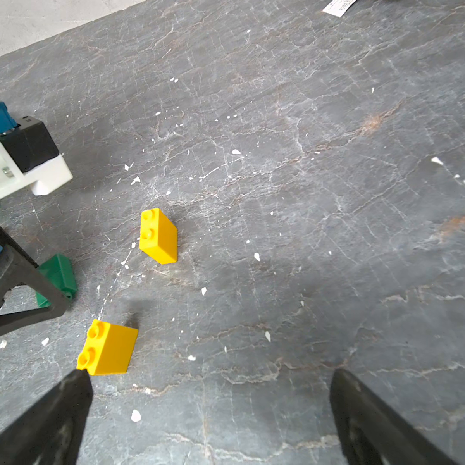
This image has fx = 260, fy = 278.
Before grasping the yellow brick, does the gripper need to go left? yep
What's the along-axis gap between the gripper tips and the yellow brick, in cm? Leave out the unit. 6.9
